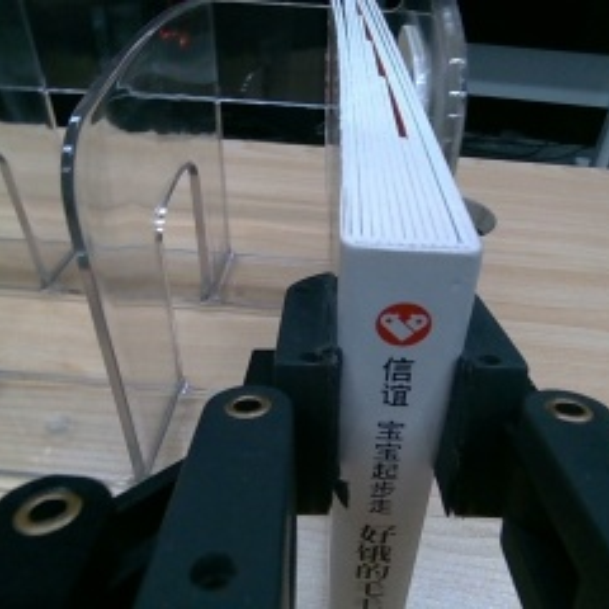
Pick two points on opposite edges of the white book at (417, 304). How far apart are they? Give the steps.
True size ≈ 1.7 cm
Edge pixels: (339, 304), (471, 304)
Size in the image = 471 - 339 = 132 px
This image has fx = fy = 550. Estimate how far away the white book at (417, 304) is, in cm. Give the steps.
Distance = focal length × true size / size in the image = 550 × 1.7 / 132 = 7.1 cm
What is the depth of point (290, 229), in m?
0.32
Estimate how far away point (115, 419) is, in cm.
21.0
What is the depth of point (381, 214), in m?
0.07
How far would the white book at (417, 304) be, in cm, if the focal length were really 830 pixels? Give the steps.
Distance = focal length × true size / size in the image = 830 × 1.7 / 132 = 10.7 cm
